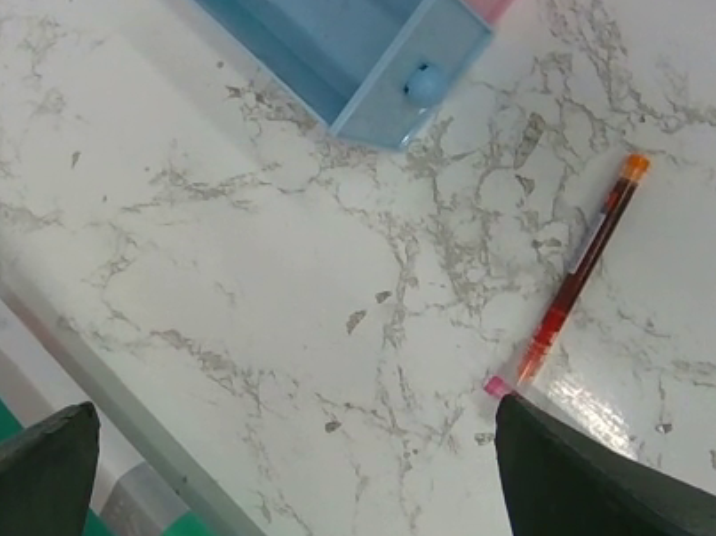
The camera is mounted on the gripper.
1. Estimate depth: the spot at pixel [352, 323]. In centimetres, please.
38.3
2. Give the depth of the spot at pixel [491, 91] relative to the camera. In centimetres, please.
35.3
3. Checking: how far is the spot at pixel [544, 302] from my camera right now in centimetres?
34.4
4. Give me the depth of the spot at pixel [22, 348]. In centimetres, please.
43.0
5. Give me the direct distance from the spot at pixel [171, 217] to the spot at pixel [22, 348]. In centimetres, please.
13.0
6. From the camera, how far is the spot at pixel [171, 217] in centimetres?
43.1
